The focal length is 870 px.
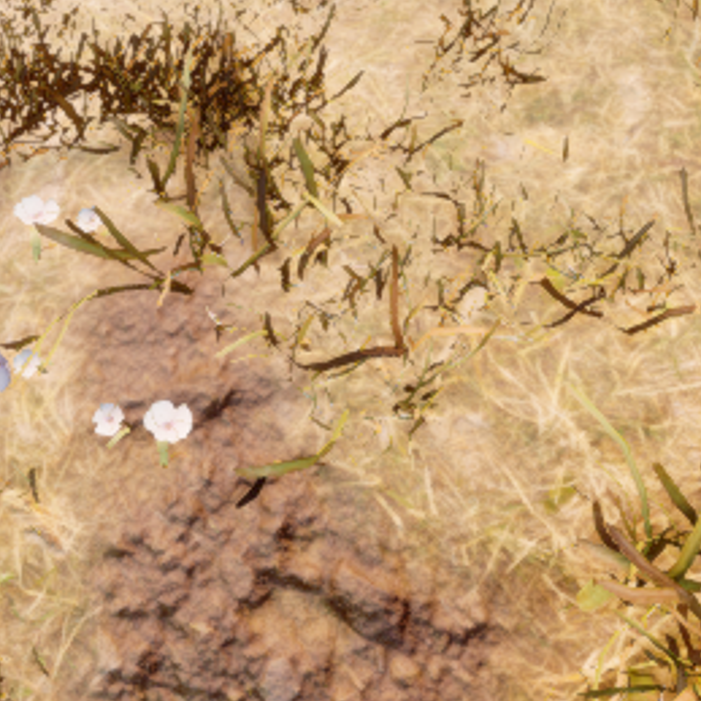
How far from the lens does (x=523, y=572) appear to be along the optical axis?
4.77 metres

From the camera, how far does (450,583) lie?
475cm

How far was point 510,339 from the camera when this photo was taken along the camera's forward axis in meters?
5.14

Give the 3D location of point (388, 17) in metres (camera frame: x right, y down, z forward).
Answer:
(0.28, -2.35, 5.93)

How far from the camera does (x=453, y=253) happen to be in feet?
17.6

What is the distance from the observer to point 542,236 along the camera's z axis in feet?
18.1

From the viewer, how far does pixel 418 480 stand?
4.78m

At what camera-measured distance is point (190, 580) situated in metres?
4.61

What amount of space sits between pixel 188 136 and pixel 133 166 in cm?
41

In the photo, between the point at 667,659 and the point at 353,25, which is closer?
the point at 667,659

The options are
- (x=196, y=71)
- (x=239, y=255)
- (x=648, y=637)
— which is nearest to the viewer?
(x=648, y=637)

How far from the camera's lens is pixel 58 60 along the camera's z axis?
562cm

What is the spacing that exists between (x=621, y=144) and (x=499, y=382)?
5.81 feet

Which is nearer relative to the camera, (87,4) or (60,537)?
(60,537)

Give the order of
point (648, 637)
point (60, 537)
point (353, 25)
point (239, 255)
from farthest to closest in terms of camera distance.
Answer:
point (353, 25) → point (239, 255) → point (60, 537) → point (648, 637)

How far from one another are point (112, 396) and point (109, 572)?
87 cm

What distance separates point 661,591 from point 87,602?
260 centimetres

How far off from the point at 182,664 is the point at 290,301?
74.0 inches

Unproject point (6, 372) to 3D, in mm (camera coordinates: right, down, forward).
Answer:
(-1840, 121, 4523)

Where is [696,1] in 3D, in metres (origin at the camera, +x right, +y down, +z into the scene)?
(2.19, -2.26, 5.69)

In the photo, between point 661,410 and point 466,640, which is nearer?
point 466,640

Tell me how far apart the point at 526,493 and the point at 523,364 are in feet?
2.31

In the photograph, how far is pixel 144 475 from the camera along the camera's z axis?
15.3 feet
